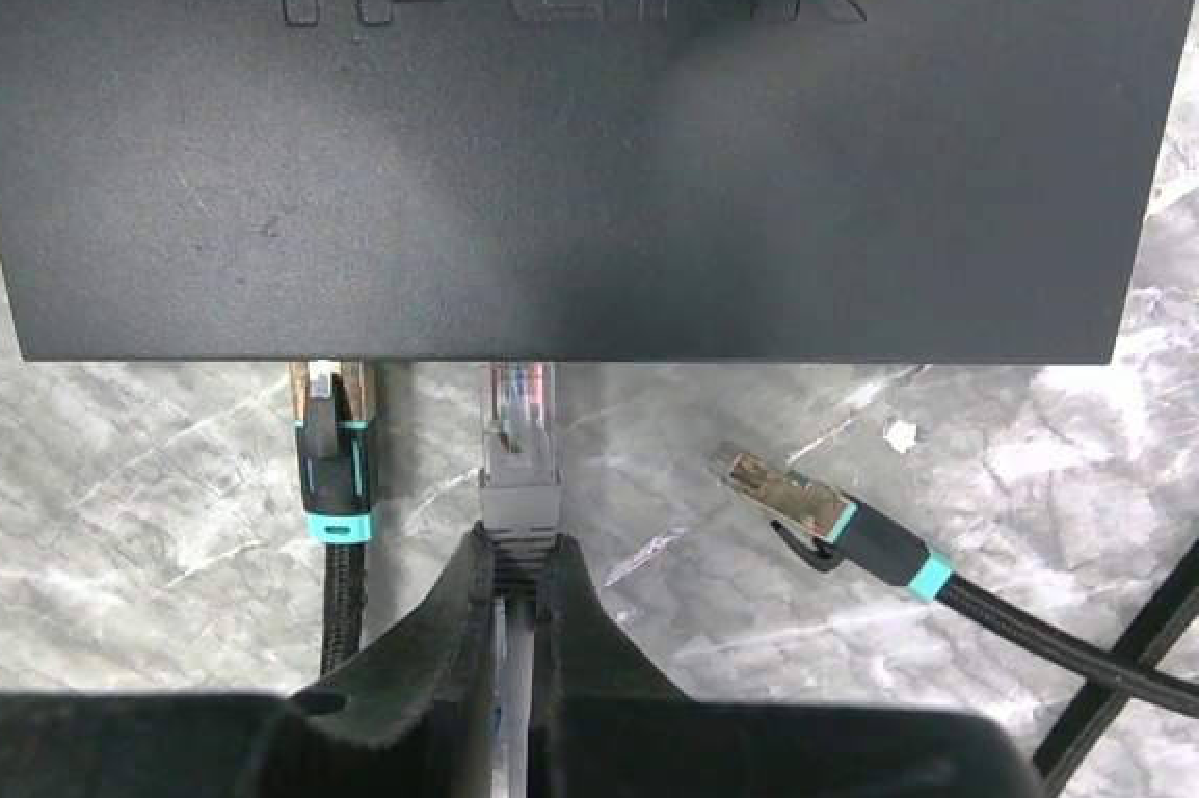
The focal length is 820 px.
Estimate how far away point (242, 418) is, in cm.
14.8
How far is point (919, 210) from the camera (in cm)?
10.9
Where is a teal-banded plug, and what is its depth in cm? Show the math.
Location: (846, 530)
Endpoints: (726, 484), (944, 583)
Apparent size = sqrt((944 - 726)**2 + (583 - 484)**2) = 239 px
Real size ~ 4.0 cm
Distance = focal length * real size / apparent size = 820 * 4.0 / 239 = 13.7 cm
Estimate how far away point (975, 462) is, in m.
0.147
